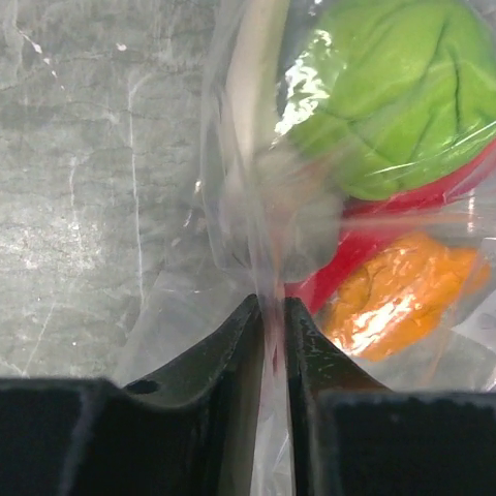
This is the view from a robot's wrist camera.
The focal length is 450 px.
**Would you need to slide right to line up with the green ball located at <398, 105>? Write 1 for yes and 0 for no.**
1

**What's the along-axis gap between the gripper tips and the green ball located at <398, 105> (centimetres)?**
4.7

